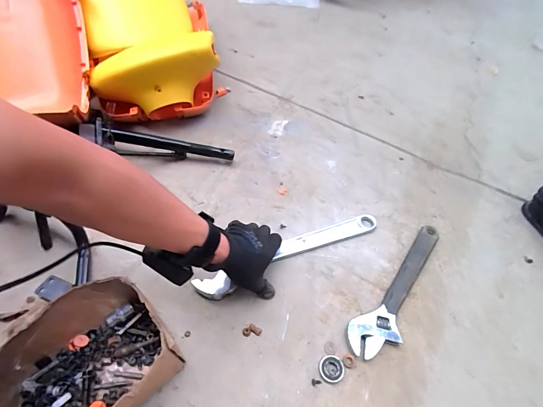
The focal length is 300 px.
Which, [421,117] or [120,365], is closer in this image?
[120,365]

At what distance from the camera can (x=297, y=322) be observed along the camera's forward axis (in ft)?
1.58

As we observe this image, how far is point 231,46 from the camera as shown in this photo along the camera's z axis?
3.398 feet

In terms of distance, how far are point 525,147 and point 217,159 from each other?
78.1cm

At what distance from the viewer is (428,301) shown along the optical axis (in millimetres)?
512

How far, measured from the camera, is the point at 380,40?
1.16 m

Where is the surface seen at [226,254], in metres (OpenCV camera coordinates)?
(-0.058, 0.066, 0.395)

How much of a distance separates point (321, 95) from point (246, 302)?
63.8cm

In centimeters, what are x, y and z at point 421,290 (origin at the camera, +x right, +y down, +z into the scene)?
(25.8, 15.1, 52.2)

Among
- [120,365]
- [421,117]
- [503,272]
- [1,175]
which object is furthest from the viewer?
[421,117]

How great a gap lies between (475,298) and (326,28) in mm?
1039

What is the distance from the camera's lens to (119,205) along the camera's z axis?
0.960 ft

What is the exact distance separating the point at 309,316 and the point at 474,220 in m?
0.41

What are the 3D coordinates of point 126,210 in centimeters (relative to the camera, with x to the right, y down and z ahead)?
(-14.3, 0.7, 29.9)

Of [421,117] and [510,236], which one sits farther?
[421,117]

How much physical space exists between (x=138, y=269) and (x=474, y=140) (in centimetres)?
84.9

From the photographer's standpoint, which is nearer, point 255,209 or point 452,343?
point 452,343

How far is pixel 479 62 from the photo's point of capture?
105.9cm

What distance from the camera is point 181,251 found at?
1.218 ft

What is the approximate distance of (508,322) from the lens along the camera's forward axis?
1.634 ft

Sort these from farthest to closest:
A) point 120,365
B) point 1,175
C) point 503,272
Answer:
point 503,272 → point 120,365 → point 1,175

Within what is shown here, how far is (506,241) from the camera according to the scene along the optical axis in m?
0.59

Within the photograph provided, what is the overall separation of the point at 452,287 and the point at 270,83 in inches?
27.74
